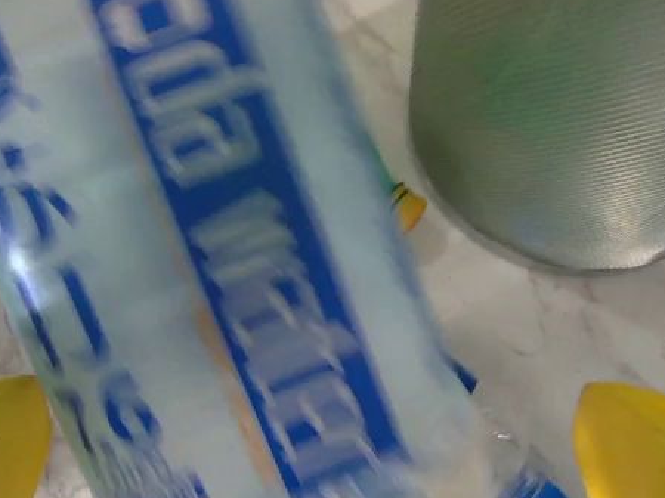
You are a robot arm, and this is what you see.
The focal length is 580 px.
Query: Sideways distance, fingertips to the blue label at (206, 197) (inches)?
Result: left: 0.5
